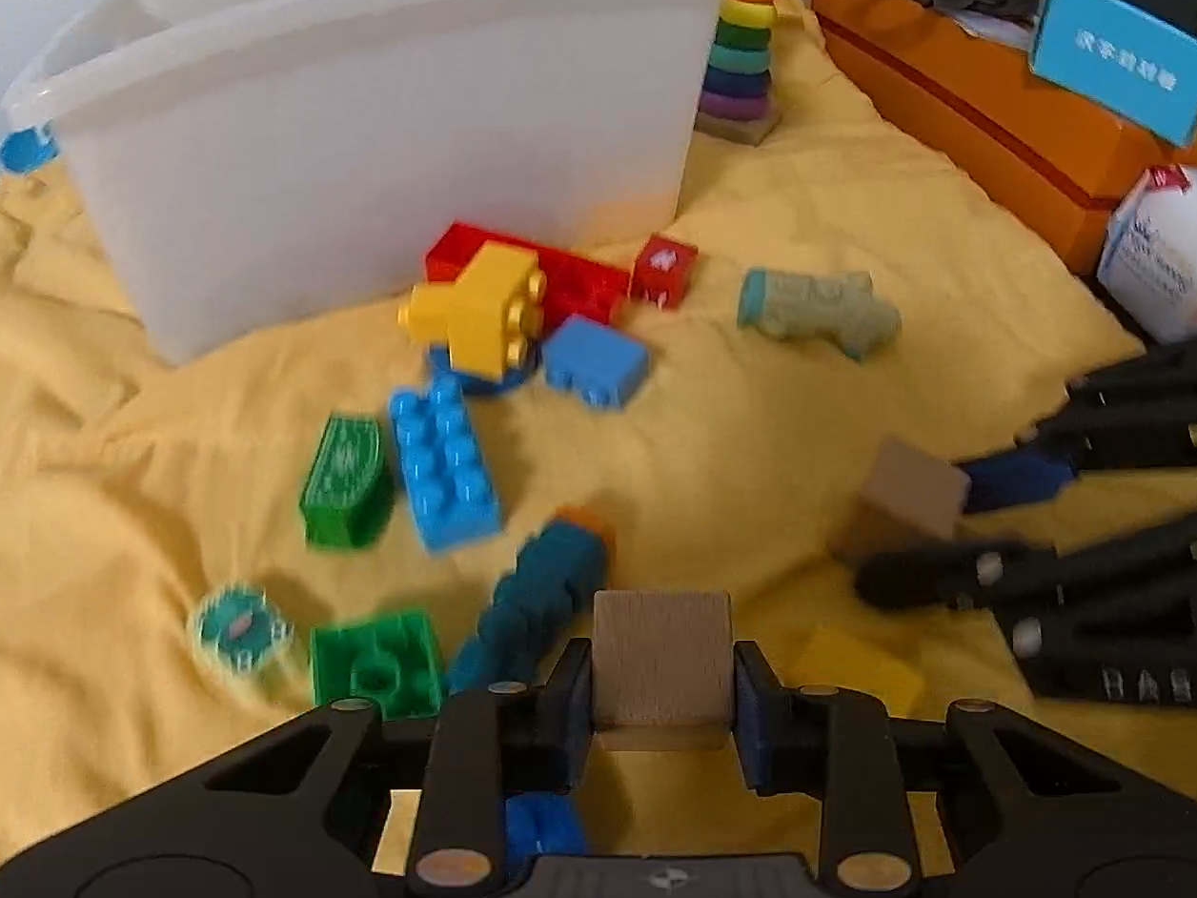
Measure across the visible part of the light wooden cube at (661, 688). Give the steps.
Actual size ≈ 3.0 cm
Endpoints: (661, 592), (661, 750)
Size in pixels = 750 - 592 = 158 px
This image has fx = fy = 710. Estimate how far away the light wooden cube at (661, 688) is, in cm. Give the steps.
Distance = focal length × actual size / size in pixels = 710 × 3.0 / 158 = 13.5 cm
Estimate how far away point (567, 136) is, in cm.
23.1
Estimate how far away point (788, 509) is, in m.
0.203
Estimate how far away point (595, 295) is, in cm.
23.8
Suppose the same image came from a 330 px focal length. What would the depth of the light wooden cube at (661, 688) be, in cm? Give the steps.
Distance = focal length × actual size / size in pixels = 330 × 3.0 / 158 = 6.3 cm
